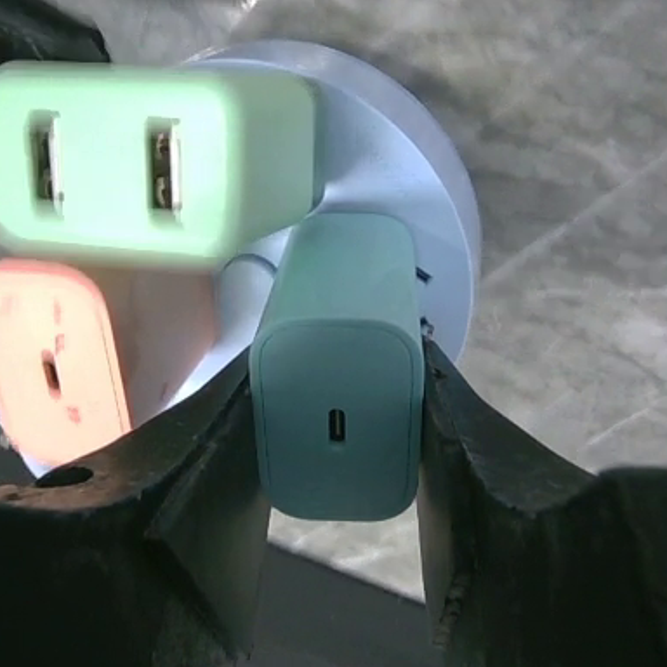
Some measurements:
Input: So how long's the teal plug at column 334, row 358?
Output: Approx. 2.4 in.
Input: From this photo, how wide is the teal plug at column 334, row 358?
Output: Approx. 1.1 in.
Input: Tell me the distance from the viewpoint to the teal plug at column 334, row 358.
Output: Approx. 4.2 in.
